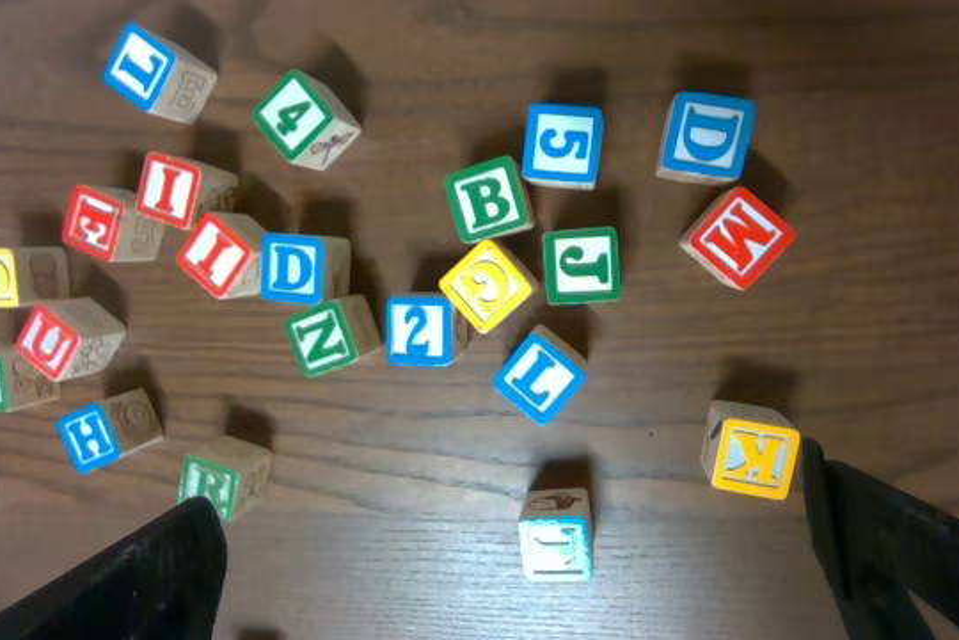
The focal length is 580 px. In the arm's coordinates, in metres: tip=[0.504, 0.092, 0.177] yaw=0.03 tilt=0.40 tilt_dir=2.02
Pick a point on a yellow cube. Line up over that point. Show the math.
Yellow cube: pixel (489, 285)
Going straight down, the gripper lands at: (559, 377)
Error right in the image ≈ -0.030 m
Error up in the image ≈ 0.039 m
Image right, in the arm's axes = (cos(yaw), sin(yaw)) = (cos(0.03), sin(0.03)) = (1.000, 0.030)
Image up, in the arm's axes = (-sin(yaw), cos(yaw)) = (-0.030, 1.000)
Move = error right * image right + error up * image up = -0.030 * (1.000, 0.030) + 0.039 * (-0.030, 1.000) = (-0.031, 0.038) m
Target = tip + move = (0.504, 0.092) + (-0.031, 0.038) = (0.473, 0.130) m
Distance to move = sqrt((-0.031)^2 + 0.038^2) = 0.049 m
Lined up already (within 0.02 m)? 0.049 >= 0.02, so no
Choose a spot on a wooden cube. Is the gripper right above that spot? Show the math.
Wooden cube: pixel (224, 477)
Going straight down, the gripper lands at: (559, 377)
Error right in the image ≈ -0.162 m
Error up in the image ≈ -0.055 m
Image right, in the arm's axes = (cos(yaw), sin(yaw)) = (cos(0.03), sin(0.03)) = (1.000, 0.030)
Image up, in the arm's axes = (-sin(yaw), cos(yaw)) = (-0.030, 1.000)
Move = error right * image right + error up * image up = -0.162 * (1.000, 0.030) + (-0.055) * (-0.030, 1.000) = (-0.160, -0.060) m
Target = tip + move = (0.504, 0.092) + (-0.160, -0.060) = (0.344, 0.032) m
Distance to move = sqrt((-0.160)^2 + (-0.060)^2) = 0.171 m
Lined up (within 0.02 m)? 0.171 >= 0.02, so no
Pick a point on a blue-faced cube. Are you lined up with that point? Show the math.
Blue-faced cube: pixel (709, 123)
Going straight down, the gripper lands at: (559, 377)
Error right in the image ≈ 0.058 m
Error up in the image ≈ 0.101 m
Image right, in the arm's axes = (cos(yaw), sin(yaw)) = (cos(0.03), sin(0.03)) = (1.000, 0.030)
Image up, in the arm's axes = (-sin(yaw), cos(yaw)) = (-0.030, 1.000)
Move = error right * image right + error up * image up = 0.058 * (1.000, 0.030) + 0.101 * (-0.030, 1.000) = (0.055, 0.103) m
Target = tip + move = (0.504, 0.092) + (0.055, 0.103) = (0.559, 0.195) m
Distance to move = sqrt(0.055^2 + 0.103^2) = 0.117 m
Lined up (within 0.02 m)? 0.117 >= 0.02, so no
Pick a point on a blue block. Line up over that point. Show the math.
Blue block: pixel (137, 72)
Going straight down, the gripper lands at: (559, 377)
Error right in the image ≈ -0.193 m
Error up in the image ≈ 0.136 m
Image right, in the arm's axes = (cos(yaw), sin(yaw)) = (cos(0.03), sin(0.03)) = (1.000, 0.030)
Image up, in the arm's axes = (-sin(yaw), cos(yaw)) = (-0.030, 1.000)
Move = error right * image right + error up * image up = -0.193 * (1.000, 0.030) + 0.136 * (-0.030, 1.000) = (-0.197, 0.130) m
Target = tip + move = (0.504, 0.092) + (-0.197, 0.130) = (0.307, 0.222) m
Distance to move = sqrt((-0.197)^2 + 0.130^2) = 0.236 m
Lined up already (within 0.02 m)? 0.236 >= 0.02, so no
